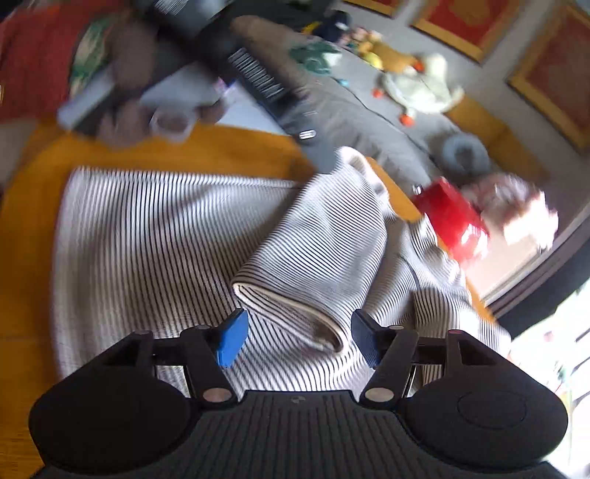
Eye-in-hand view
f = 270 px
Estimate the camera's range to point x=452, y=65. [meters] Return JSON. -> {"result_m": 1.352}
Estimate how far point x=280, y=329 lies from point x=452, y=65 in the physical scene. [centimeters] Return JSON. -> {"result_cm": 207.6}
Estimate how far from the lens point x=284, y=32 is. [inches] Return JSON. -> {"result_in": 71.1}
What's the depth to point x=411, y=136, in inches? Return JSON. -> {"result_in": 57.4}
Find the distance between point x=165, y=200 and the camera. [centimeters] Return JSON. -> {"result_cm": 19.8}
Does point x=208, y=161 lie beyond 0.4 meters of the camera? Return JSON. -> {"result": false}
